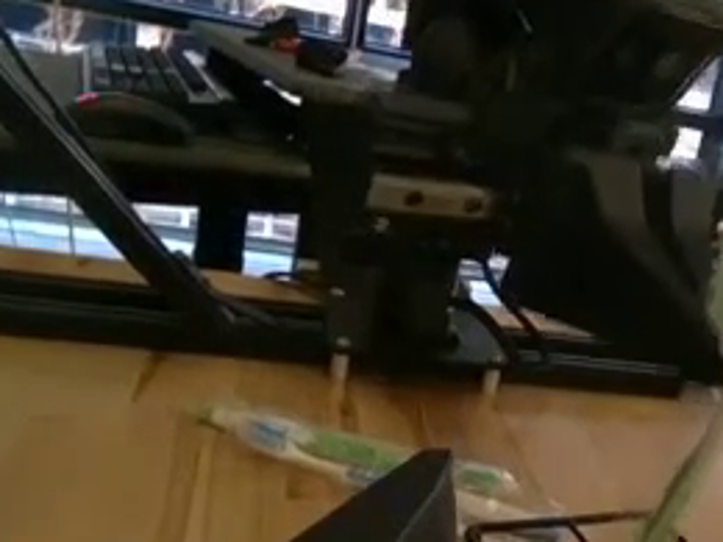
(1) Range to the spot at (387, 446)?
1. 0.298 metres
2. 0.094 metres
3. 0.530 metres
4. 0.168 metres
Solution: 3
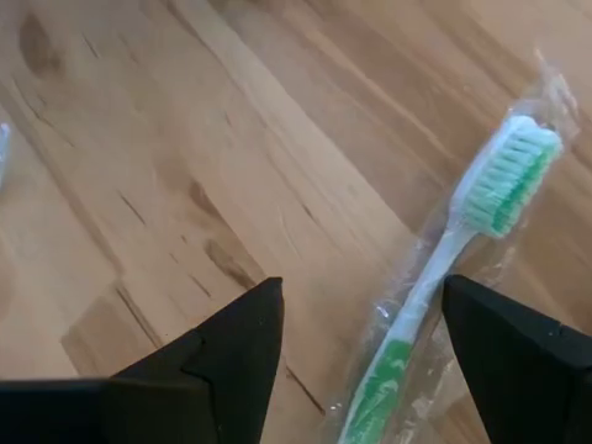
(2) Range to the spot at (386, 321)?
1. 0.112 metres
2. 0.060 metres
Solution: 1
